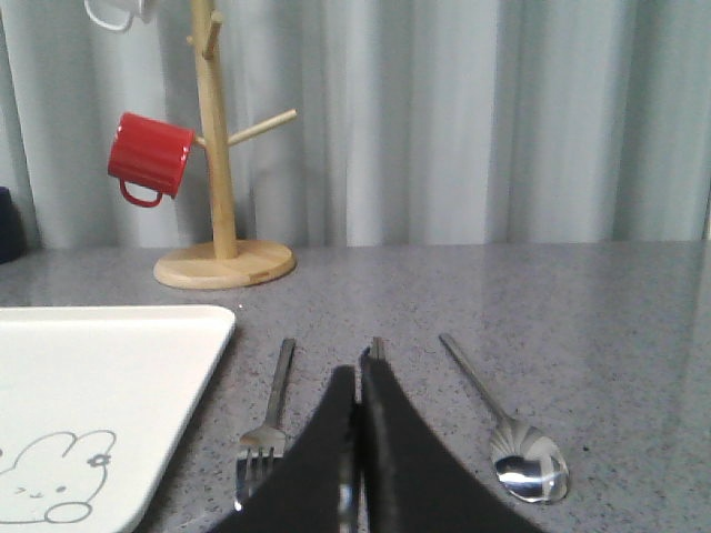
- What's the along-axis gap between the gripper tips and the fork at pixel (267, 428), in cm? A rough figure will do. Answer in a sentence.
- Depth-wise, along the approach, the fork at pixel (267, 428) lies in front of the fingers by 14 cm.
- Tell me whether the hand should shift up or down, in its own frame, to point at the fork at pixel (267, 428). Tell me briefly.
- You'd move down.
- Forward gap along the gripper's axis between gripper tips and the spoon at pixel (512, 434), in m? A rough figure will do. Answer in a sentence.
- Looking down the gripper's axis, the fingertips are behind the spoon at pixel (512, 434) by 0.14 m.
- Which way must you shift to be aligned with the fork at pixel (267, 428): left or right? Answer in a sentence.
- For alignment with the fork at pixel (267, 428), the direction of travel is left.
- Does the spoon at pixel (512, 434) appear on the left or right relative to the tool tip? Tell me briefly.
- The spoon at pixel (512, 434) lies to the gripper's right.
